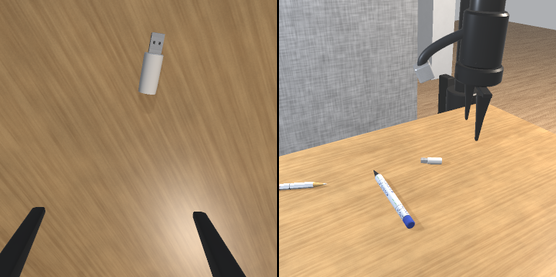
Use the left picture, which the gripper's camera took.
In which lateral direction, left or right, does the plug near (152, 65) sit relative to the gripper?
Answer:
Right
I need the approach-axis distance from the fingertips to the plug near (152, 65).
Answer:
Approximately 0.068 m
